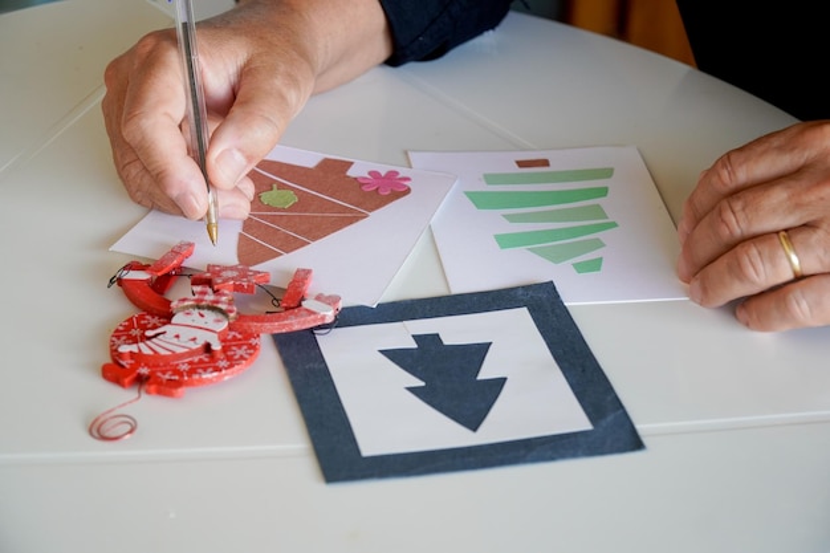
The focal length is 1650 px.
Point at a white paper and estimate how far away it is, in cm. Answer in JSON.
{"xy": [329, 255], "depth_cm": 80.6}
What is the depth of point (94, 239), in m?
0.821
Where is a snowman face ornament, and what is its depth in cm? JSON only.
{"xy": [199, 325], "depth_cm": 73.5}
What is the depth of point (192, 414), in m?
0.701
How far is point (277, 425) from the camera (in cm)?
69.8
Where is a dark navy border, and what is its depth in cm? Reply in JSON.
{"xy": [462, 458], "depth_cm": 68.4}
